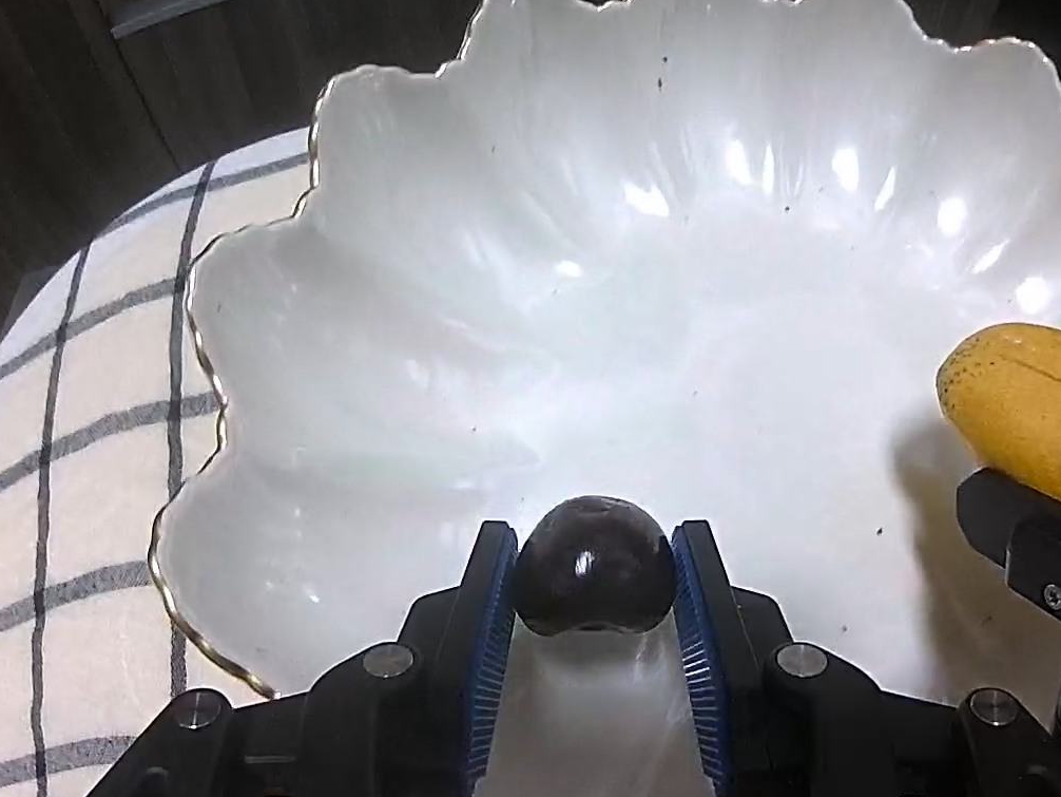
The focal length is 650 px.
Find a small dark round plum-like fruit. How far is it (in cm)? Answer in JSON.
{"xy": [598, 565], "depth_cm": 10.7}
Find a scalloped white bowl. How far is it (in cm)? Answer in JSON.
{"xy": [674, 246], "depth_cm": 20.3}
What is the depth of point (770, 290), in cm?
19.7
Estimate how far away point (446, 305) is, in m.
0.172
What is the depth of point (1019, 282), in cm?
18.5
